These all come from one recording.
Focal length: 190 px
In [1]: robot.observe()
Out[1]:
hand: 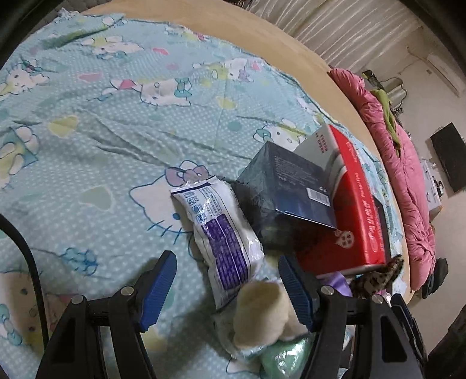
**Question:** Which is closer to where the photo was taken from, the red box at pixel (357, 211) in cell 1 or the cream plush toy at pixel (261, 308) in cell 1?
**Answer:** The cream plush toy.

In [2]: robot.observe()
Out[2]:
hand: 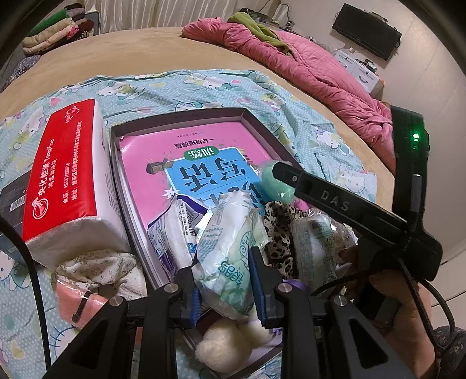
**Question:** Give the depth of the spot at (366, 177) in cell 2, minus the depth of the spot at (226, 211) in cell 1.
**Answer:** 19.8 cm.

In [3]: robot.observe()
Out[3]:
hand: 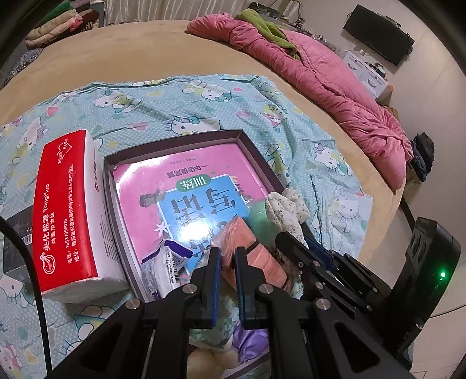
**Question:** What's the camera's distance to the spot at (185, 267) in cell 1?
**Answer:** About 13.1 cm.

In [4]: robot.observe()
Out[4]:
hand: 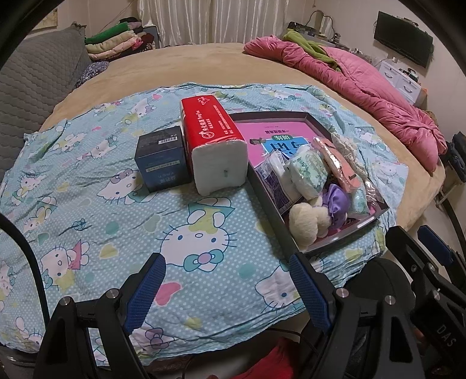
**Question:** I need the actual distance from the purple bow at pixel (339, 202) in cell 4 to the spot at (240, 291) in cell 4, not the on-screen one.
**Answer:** About 16.3 cm.

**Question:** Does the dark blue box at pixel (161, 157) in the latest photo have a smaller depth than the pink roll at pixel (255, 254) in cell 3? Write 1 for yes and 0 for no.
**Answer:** 0

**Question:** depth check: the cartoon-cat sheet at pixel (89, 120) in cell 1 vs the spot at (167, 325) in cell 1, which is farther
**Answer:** The cartoon-cat sheet at pixel (89, 120) in cell 1.

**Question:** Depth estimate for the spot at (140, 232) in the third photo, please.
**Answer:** About 19.4 cm.

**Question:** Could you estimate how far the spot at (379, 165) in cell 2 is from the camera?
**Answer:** About 47.2 cm.

